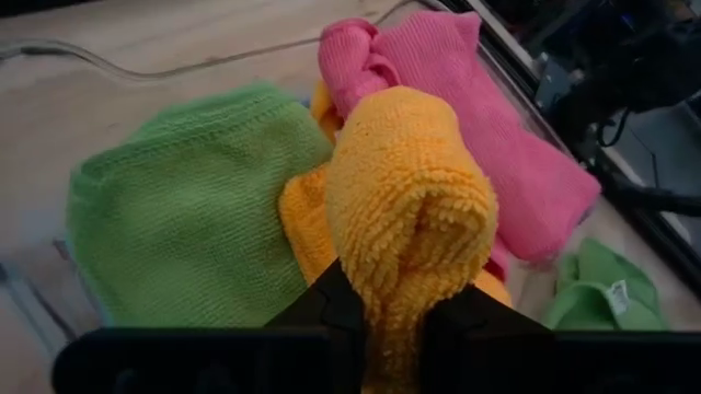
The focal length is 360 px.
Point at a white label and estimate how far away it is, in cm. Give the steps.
Location: (617, 293)
Edge pixels: (614, 283), (622, 312)
Size in the image = √((622 − 614)² + (312 − 283)²) = 30 px
True size ≈ 2.5 cm
Distance from the camera = focal length × true size / size in the image = 360 × 2.5 / 30 = 30.0 cm
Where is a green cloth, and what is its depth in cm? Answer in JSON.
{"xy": [186, 261], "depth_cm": 11.1}
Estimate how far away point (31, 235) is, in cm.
14.3
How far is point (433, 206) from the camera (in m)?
0.066
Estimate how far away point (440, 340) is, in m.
0.067
